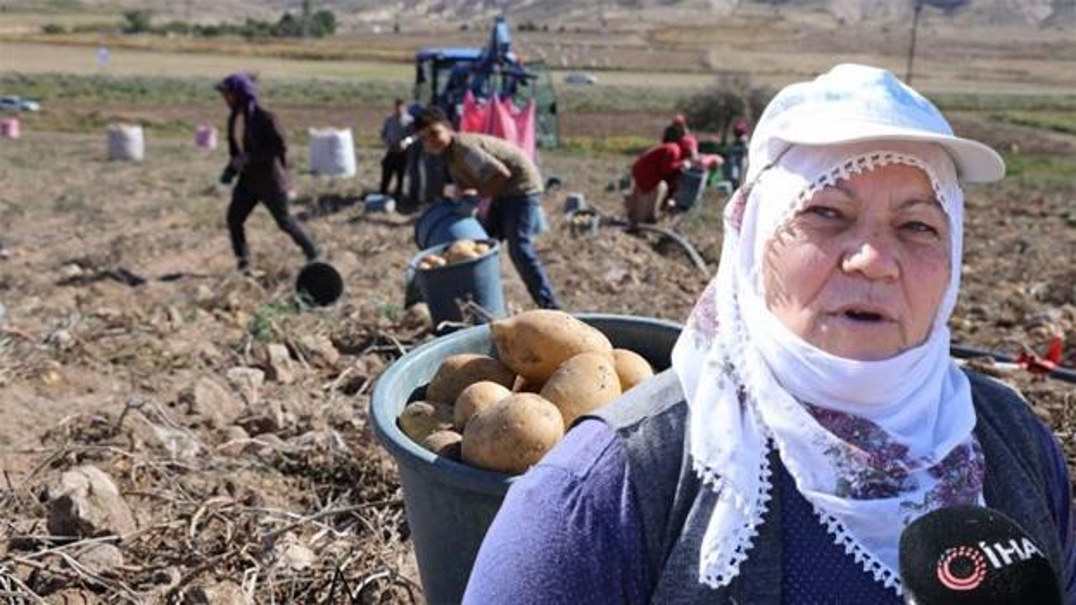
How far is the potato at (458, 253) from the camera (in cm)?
566.4
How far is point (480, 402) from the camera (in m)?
2.504
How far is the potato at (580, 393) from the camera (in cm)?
249.2
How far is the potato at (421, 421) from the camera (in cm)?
256.8
